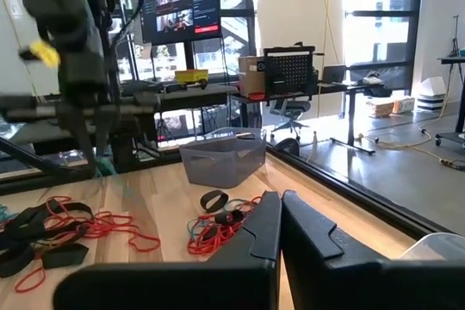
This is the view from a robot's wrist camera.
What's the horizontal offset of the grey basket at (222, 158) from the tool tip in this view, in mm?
Left by 77 mm.
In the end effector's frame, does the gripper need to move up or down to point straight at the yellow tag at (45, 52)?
Up.
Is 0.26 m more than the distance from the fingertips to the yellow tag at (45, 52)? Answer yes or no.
No.
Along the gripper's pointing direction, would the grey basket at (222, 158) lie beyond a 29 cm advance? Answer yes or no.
Yes.
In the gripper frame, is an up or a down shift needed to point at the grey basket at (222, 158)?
Down.
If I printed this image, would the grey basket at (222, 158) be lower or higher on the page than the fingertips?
Higher.
